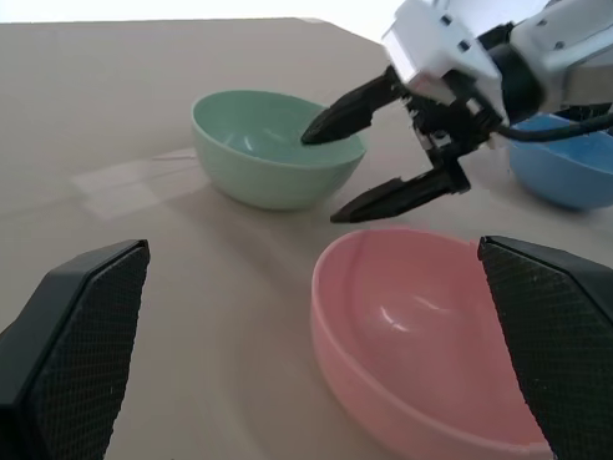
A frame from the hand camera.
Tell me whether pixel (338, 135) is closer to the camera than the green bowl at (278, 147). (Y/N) Y
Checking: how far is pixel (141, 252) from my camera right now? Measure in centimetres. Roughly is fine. ~10 cm
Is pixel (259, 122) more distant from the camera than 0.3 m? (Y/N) Y
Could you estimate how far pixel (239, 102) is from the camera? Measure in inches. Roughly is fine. ~15 in
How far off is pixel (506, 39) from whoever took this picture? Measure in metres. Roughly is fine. ~0.29 m
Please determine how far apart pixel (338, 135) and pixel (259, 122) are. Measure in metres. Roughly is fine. ~0.09 m
